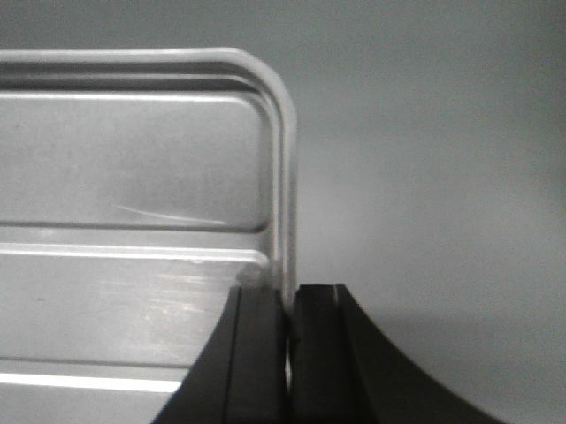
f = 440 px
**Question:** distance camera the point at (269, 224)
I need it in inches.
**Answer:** about 4.7 in

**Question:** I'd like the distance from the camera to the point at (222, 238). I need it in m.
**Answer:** about 0.123 m

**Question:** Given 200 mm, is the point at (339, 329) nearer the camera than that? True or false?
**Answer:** true

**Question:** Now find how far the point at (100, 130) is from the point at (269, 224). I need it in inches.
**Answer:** about 2.1 in

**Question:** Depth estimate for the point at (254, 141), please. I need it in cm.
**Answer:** about 11.6 cm

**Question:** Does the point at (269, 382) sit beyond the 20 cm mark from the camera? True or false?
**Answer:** false

